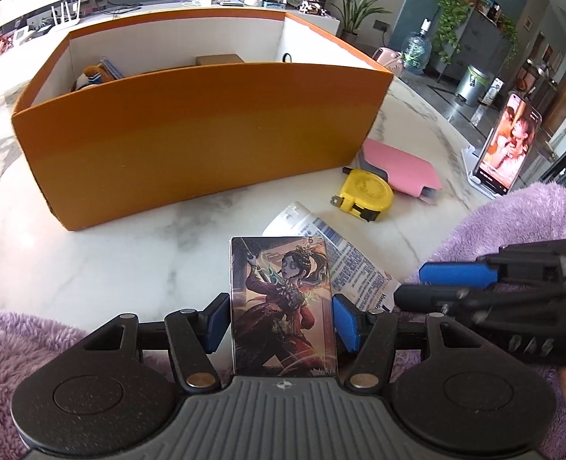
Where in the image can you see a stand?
(471,166)

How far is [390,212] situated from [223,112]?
0.190 metres

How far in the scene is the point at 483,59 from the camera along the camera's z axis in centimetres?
202.6

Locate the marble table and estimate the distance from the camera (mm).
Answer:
(141,260), 187 mm

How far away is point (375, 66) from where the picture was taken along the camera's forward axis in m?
0.222

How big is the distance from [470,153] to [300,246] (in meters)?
0.427

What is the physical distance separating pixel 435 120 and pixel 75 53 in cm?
61.2

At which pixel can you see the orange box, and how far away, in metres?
[193, 140], 0.180 metres

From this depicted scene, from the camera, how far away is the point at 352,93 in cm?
20.9

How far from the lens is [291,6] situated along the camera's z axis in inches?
57.54

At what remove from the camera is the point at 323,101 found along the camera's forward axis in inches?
8.02

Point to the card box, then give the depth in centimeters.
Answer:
[283, 308], 14.2 centimeters

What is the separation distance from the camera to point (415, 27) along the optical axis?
186.1 cm

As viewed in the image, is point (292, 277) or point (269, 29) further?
point (269, 29)

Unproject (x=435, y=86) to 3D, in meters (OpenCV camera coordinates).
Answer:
(1.457, -1.382, 2.110)

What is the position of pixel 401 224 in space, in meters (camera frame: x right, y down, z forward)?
(0.120, -0.006, 0.264)

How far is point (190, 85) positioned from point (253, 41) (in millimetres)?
254

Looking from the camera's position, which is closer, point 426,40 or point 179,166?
point 179,166

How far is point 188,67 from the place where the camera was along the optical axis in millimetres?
134

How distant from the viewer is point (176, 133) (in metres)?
0.168

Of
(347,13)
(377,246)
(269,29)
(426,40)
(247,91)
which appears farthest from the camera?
(426,40)
